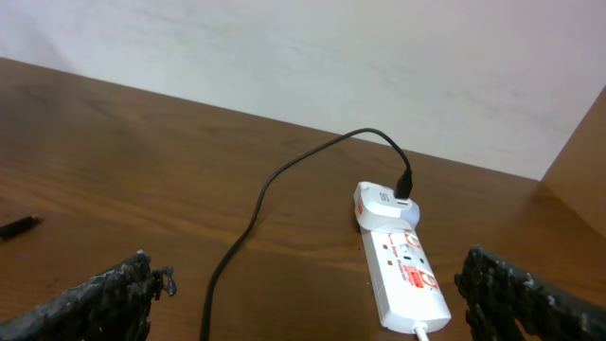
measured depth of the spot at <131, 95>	56.7 centimetres
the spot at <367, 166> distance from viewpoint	55.0 centimetres
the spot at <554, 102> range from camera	58.6 centimetres
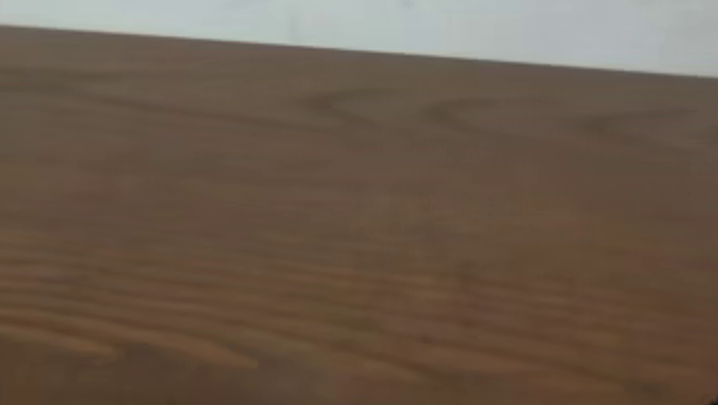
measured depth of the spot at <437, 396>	31.9 centimetres
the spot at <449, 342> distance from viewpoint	34.6 centimetres
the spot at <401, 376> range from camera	32.7 centimetres
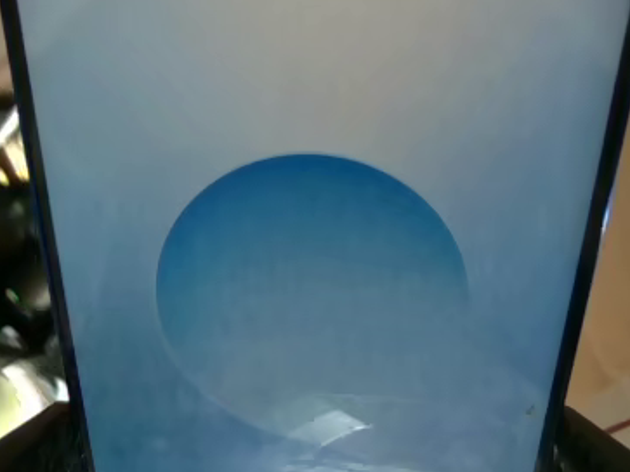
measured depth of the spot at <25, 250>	42.7 centimetres
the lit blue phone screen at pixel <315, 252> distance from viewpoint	7.8 centimetres
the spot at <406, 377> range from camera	8.4 centimetres
